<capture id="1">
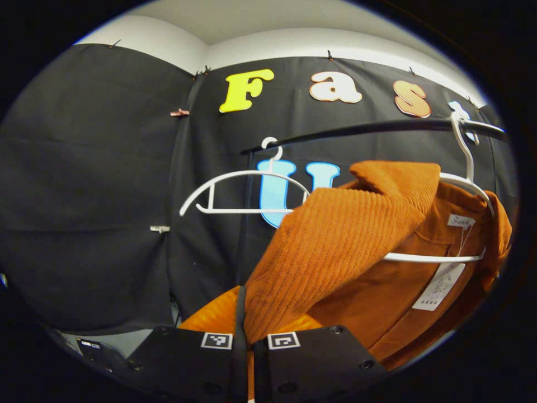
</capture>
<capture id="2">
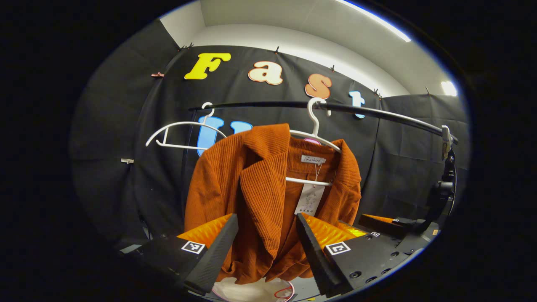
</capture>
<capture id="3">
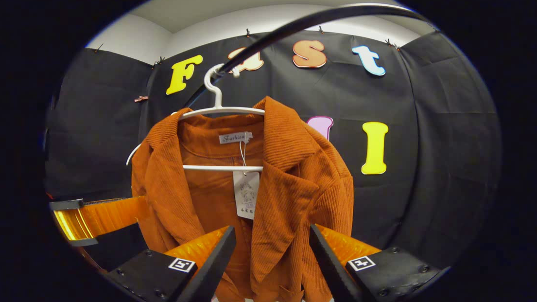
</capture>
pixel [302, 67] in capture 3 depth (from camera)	72.9 cm
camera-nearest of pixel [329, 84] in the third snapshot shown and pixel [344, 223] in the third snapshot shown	Pixel [344, 223] in the third snapshot shown
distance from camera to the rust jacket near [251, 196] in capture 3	22.4 cm
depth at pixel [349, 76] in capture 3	67.9 cm
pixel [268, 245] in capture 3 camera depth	17.6 cm
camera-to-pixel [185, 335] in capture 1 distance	5.2 cm
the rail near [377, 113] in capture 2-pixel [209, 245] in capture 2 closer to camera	Pixel [209, 245] in capture 2
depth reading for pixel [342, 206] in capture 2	21.9 cm
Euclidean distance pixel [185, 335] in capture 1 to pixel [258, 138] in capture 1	78.0 cm
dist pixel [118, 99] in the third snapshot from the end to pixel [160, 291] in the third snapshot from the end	122.5 cm
